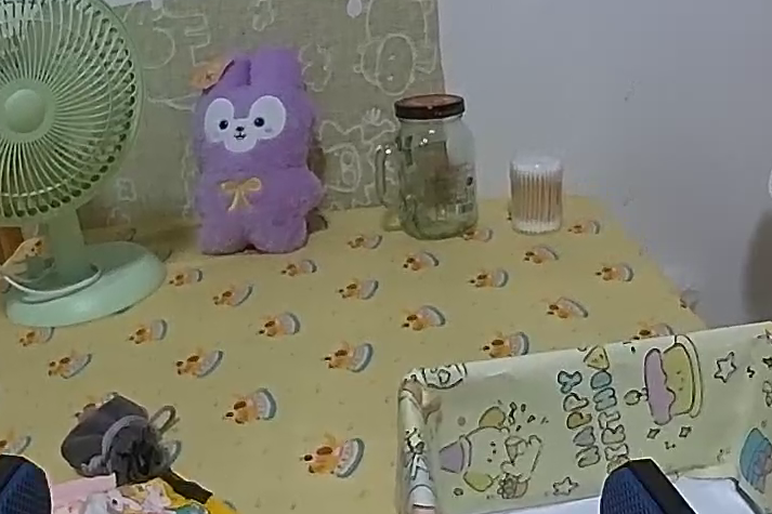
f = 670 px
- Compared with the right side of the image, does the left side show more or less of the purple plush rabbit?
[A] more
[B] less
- A
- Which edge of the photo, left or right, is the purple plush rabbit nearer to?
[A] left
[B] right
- A
